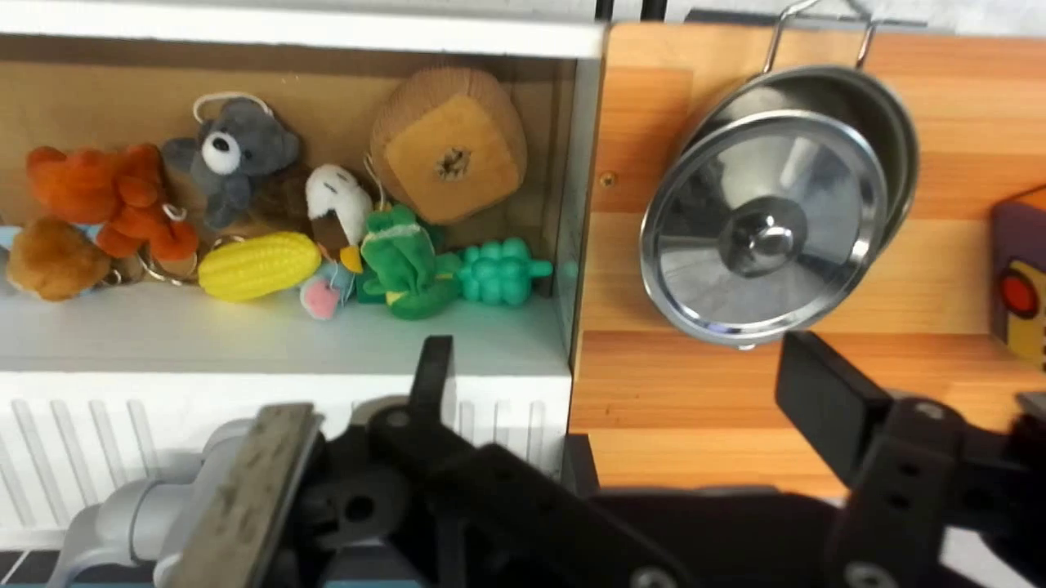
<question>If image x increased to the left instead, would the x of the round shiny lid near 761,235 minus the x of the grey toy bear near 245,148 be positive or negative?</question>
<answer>Negative.</answer>
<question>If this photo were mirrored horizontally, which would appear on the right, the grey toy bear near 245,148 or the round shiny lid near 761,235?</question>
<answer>The grey toy bear.</answer>
